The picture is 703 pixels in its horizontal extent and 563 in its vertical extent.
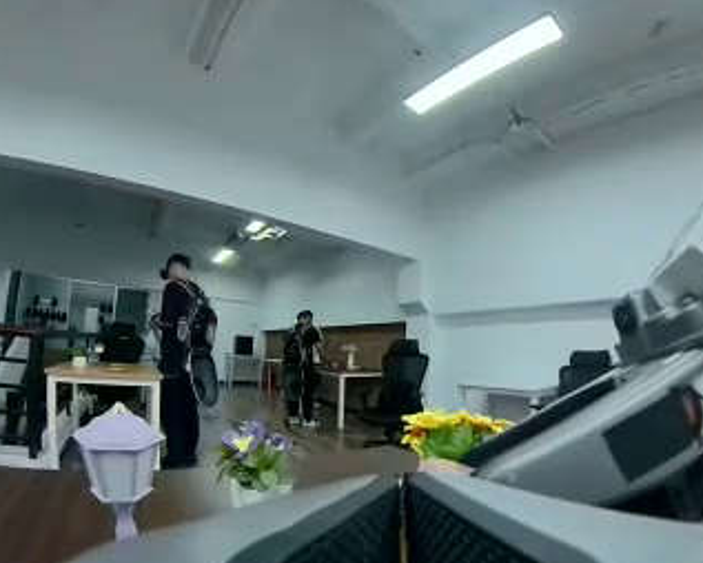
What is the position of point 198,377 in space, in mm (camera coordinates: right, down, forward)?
(-1121, 687, 2293)

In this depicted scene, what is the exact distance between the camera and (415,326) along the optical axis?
3.616 metres

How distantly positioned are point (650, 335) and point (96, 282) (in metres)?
5.895

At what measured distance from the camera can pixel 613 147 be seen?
218.4 cm

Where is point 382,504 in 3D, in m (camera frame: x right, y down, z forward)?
(0.008, 0.068, 0.089)

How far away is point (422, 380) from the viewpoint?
300.3 cm

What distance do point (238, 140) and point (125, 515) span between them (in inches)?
114.49

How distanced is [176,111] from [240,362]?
3.775 meters

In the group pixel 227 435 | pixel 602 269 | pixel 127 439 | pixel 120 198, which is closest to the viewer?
pixel 127 439

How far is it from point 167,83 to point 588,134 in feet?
11.606

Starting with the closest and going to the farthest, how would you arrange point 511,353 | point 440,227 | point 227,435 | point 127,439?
1. point 127,439
2. point 227,435
3. point 511,353
4. point 440,227

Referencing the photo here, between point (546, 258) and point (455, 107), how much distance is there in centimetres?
157.1

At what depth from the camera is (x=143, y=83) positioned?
227.2 centimetres

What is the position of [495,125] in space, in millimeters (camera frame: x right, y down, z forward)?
(1275, -1442, 2720)

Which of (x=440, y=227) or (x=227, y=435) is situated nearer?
(x=227, y=435)

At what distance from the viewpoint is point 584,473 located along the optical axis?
0.077 meters

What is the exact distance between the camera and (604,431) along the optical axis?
3.08 inches

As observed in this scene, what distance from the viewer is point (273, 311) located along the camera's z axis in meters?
5.358

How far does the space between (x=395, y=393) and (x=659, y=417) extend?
3.060 m

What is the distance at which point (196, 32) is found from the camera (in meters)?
2.213

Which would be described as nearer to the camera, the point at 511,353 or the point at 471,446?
the point at 471,446

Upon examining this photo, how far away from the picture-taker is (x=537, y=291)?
103.28 inches

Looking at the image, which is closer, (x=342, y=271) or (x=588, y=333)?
(x=588, y=333)
